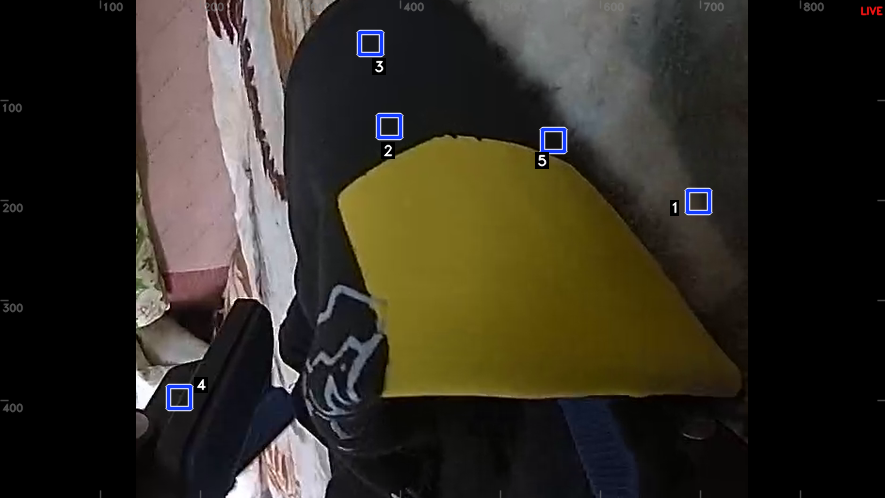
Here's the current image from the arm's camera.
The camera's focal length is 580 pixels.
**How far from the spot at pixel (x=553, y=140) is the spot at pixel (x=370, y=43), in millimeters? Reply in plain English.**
About 46mm apart.

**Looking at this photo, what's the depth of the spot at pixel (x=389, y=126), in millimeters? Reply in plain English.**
Somewhere near 111mm.

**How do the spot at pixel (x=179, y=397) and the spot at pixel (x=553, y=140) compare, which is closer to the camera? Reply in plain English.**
Should be the spot at pixel (x=179, y=397).

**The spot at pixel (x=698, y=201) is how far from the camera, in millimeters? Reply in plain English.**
94mm or so.

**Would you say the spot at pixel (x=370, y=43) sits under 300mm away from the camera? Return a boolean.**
True

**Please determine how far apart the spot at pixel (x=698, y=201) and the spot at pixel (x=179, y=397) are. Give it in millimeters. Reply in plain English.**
They're about 95mm apart.

